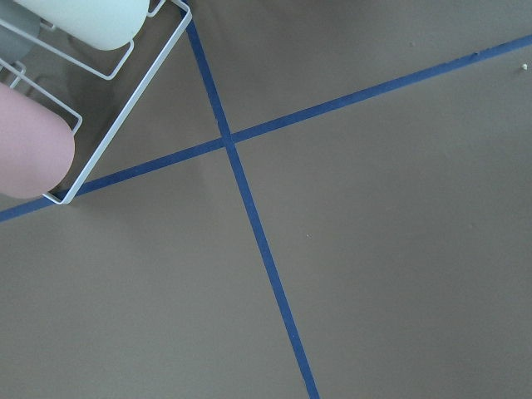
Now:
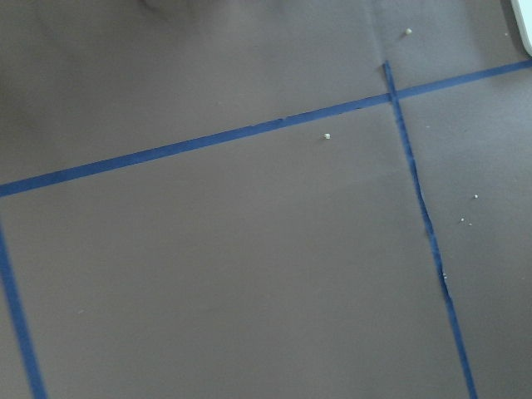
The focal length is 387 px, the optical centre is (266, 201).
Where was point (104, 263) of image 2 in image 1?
[320, 194]
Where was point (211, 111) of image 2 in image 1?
[407, 53]
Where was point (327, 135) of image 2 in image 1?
[525, 66]
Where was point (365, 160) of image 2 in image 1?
out of view
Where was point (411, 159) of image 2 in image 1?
out of view
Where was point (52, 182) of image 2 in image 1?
[276, 127]
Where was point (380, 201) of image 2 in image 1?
out of view
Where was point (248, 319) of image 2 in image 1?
[448, 247]
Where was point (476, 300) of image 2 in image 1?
out of view
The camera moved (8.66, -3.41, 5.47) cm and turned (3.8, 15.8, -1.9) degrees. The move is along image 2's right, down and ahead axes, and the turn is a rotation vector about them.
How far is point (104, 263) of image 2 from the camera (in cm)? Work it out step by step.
Match in image 1: (320, 194)
Lens distortion: small
With the camera's turn undone = (320, 194) rotated by (-3.8, -15.8, 1.9) degrees = (212, 220)
Disparity in x = 212 - 104 = 108 px
Pixels from centre = 212 - 266 = -54 px
Depth = (focal length * move right - pixels from centre * move ahead) / disparity = (387 * 8.66 - (-54) * 5.47) / 108 = (3351.42 - (-295.38)) / 108 = 3646.8 / 108 = 33.8 cm
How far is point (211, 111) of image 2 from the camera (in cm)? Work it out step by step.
Match in image 1: (407, 53)
Lens distortion: small
With the camera's turn undone = (407, 53) rotated by (-3.8, -15.8, 1.9) degrees = (297, 92)
Disparity in x = 297 - 211 = 86 px
Pixels from centre = 297 - 266 = 31 px
Depth = (focal length * move right - pixels from centre * move ahead) / disparity = (387 * 8.66 - 31 * 5.47) / 86 = (3351.42 - 169.57) / 86 = 3181.85 / 86 = 37.0 cm
